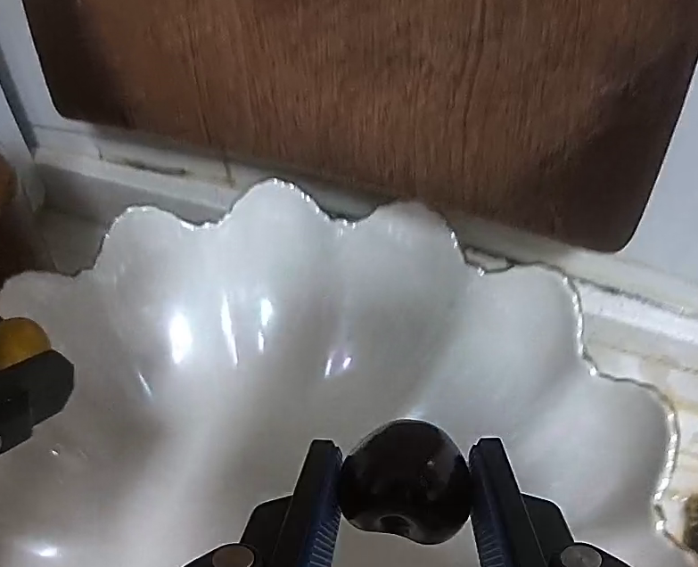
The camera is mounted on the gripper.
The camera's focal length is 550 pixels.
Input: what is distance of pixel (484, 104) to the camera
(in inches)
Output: 5.8 in
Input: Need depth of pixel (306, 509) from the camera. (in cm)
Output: 9.0 cm
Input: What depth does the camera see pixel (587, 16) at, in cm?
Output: 11.5 cm
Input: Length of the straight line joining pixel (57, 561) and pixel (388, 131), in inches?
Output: 8.3 in
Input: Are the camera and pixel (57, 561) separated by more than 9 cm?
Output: yes
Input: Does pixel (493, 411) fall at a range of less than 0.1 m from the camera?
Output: no
